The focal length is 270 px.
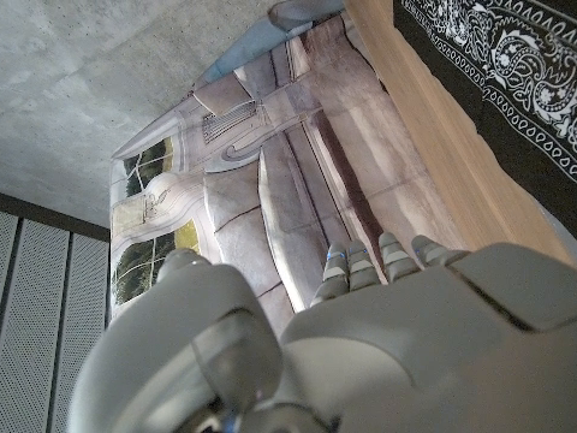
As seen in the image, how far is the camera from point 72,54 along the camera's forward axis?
0.894 m

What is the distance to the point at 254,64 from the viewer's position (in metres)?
0.906

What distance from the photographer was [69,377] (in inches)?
48.26

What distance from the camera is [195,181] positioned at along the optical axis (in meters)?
0.807

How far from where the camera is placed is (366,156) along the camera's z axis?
630 mm

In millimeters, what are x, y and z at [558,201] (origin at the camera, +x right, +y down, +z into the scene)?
(244, -13, 216)

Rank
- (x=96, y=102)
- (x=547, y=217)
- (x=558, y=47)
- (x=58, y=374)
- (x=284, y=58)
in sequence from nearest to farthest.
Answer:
(x=558, y=47), (x=547, y=217), (x=284, y=58), (x=96, y=102), (x=58, y=374)

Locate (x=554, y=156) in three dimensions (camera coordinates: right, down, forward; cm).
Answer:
(22.6, -4.7, 20.4)

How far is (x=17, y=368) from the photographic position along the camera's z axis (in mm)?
1127

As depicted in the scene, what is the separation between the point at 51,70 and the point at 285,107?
737mm

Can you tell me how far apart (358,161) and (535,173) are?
0.414 metres

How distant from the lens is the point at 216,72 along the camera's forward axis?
37.52 inches

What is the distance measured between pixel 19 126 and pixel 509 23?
1.416 m

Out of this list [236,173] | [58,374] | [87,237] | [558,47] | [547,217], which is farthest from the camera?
[87,237]

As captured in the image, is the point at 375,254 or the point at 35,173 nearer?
the point at 375,254

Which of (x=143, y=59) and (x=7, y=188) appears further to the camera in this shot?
(x=7, y=188)

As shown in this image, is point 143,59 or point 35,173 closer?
point 143,59

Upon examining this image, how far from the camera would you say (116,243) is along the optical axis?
2.733ft

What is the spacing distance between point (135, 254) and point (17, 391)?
84.7 cm

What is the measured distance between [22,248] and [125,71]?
891 millimetres

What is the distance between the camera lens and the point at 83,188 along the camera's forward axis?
136.1 cm

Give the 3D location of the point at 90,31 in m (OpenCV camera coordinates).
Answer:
(-0.563, -0.489, 0.853)

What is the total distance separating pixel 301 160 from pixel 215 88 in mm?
452
